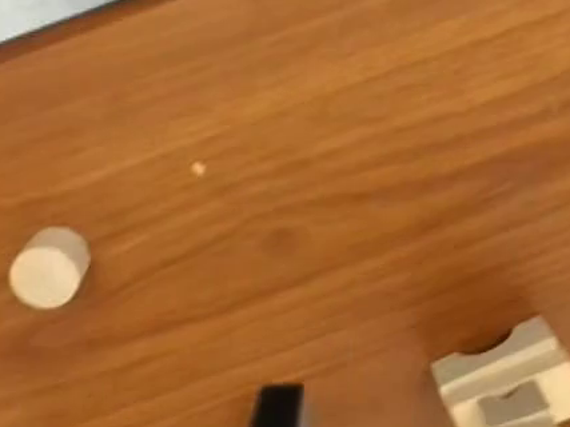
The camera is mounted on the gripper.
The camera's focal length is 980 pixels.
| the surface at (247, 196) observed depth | 469 millimeters |
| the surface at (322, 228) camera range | 473 millimeters |
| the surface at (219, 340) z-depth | 488 millimeters |
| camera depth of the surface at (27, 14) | 1197 millimeters |
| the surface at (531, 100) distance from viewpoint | 454 millimeters |
